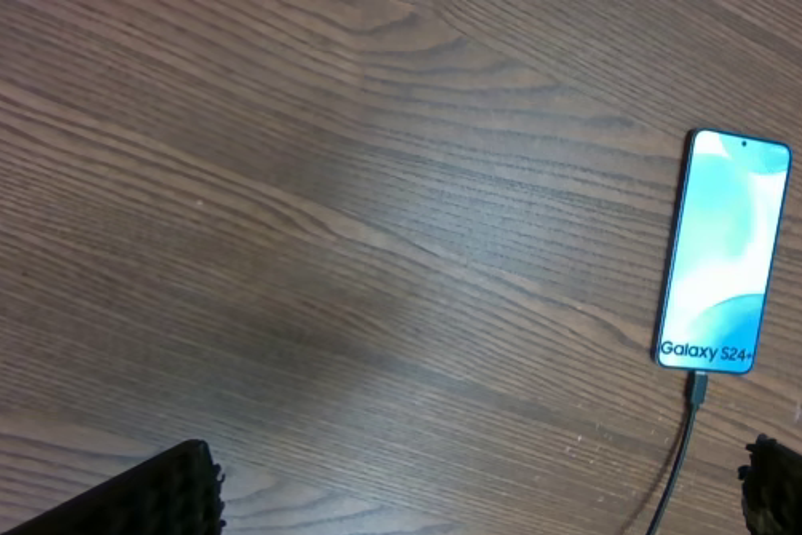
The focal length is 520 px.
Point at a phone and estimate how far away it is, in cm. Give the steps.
Pixel: (738, 165)
Opposite edges: (703, 369), (742, 136)
Size in pixels = √((742 − 703)² + (369 − 136)²) = 236 px
True size ≈ 15.5 cm
Depth = focal length × true size ÷ size in pixels = 520 × 15.5 ÷ 236 = 34.2 cm
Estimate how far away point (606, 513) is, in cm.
35.6
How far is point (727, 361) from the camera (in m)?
0.35
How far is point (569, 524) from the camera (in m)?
0.35
